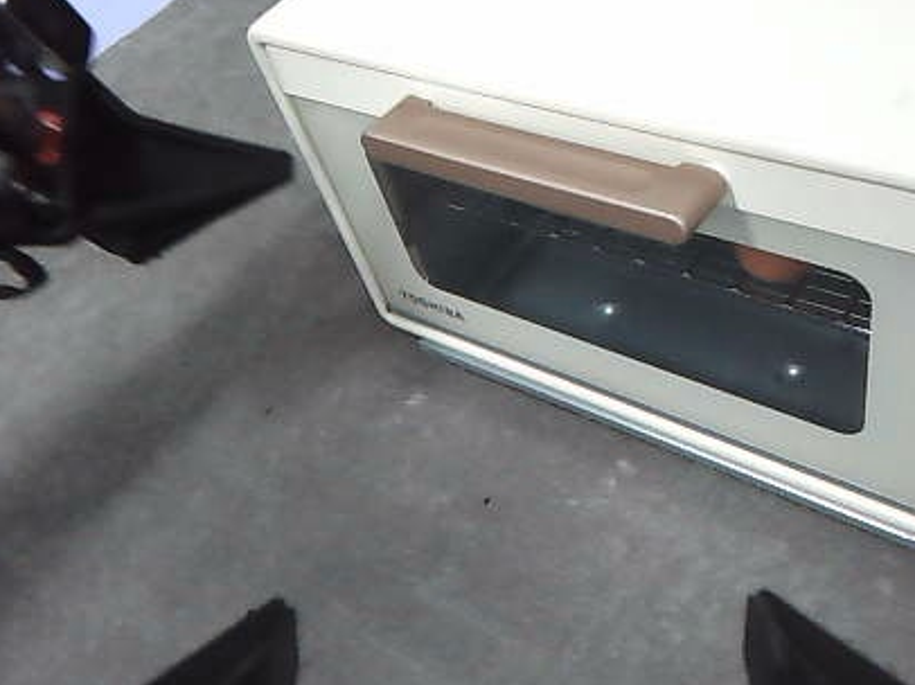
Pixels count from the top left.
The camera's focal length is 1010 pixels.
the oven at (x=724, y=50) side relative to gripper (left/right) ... right
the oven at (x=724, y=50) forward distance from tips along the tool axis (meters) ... 0.243
